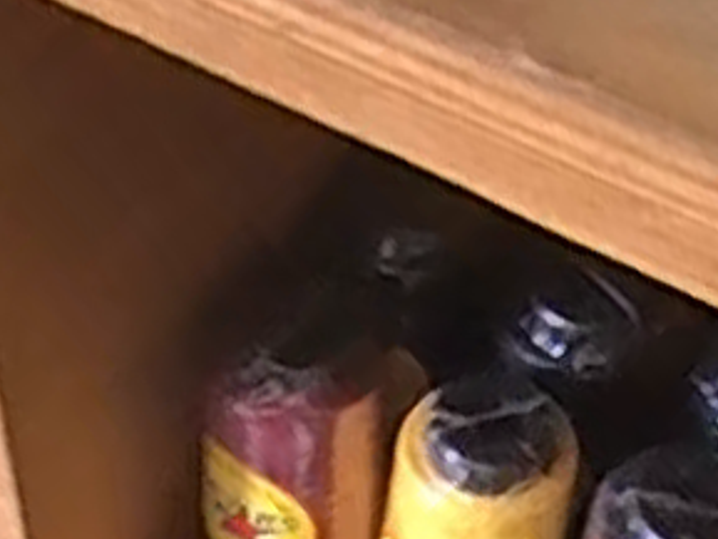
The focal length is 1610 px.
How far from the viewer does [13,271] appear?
0.340m

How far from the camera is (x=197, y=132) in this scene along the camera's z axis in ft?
1.167

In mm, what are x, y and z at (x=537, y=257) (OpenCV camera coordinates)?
(47, -3, 425)

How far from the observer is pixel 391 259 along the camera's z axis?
421mm

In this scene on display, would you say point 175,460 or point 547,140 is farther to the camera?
point 175,460

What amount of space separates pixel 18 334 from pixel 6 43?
0.090m

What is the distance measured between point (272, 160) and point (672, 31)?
190 millimetres

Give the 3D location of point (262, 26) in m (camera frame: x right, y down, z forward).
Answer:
(-0.013, -0.033, 0.217)

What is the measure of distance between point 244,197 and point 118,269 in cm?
3.7

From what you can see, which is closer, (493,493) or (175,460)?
(493,493)

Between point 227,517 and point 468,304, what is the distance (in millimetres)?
85

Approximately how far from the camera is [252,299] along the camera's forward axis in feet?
1.355

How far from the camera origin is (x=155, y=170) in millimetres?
354

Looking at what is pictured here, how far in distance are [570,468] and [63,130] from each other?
0.144m

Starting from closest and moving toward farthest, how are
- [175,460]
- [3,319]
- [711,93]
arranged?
[711,93], [3,319], [175,460]

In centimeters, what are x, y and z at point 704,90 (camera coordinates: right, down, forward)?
(4.2, -2.2, 19.5)

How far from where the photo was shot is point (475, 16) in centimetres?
19.9

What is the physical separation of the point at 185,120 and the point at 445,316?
0.362ft

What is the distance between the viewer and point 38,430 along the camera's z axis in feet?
1.251

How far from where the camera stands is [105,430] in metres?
0.403

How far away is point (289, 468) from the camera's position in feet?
1.355

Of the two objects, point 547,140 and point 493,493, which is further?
point 493,493

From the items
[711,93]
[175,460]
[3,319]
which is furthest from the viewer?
[175,460]
